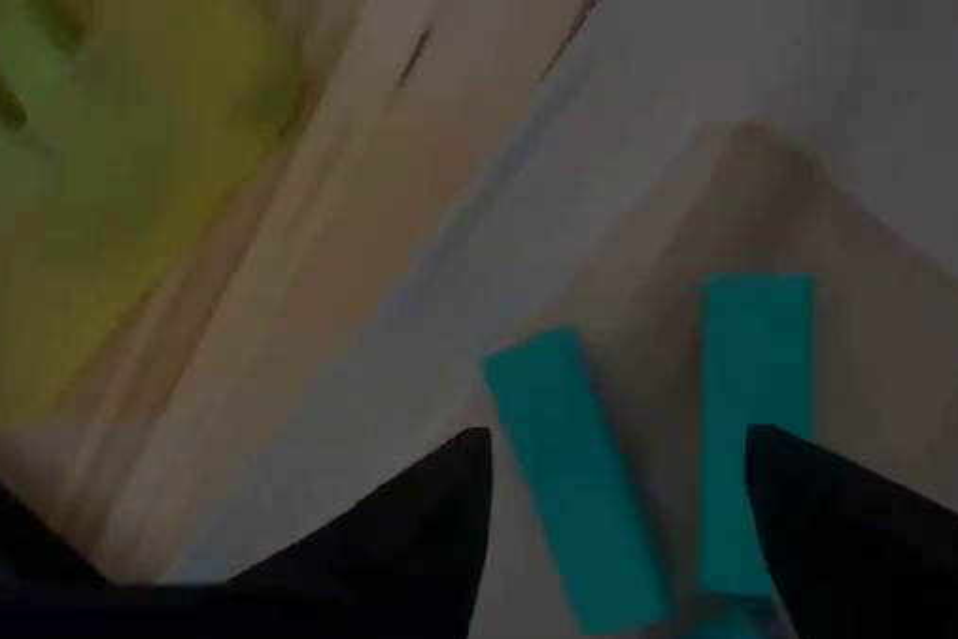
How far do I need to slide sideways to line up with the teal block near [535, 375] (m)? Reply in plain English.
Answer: The horizontal offset in the image from the tool tip to the teal block near [535, 375] is 0.017 metres left.
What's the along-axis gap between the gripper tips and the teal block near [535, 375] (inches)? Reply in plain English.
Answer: In the gripper's forward direction, the gap from the tips to the teal block near [535, 375] measures 1.7 inches.
